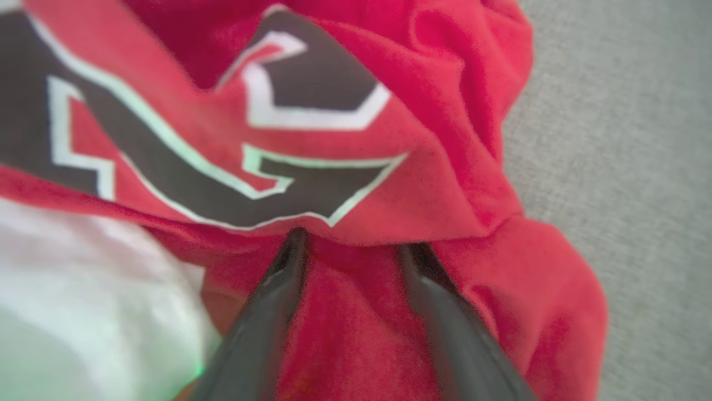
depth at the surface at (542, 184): 11 centimeters
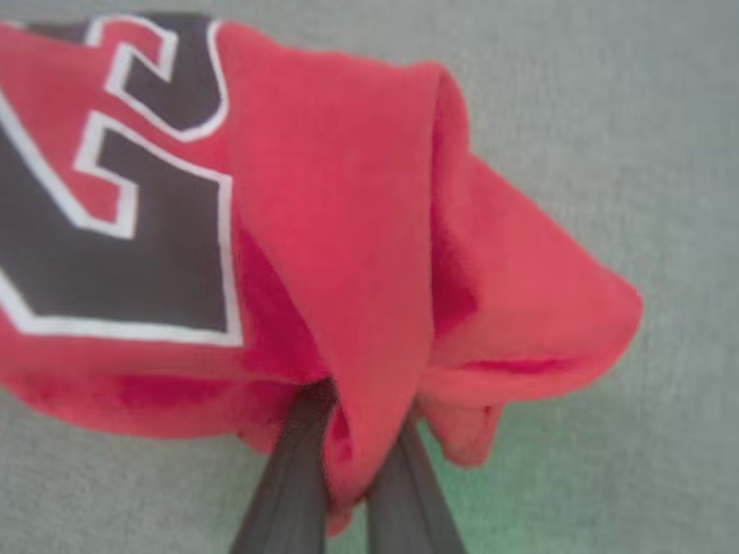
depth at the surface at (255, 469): 12 centimeters
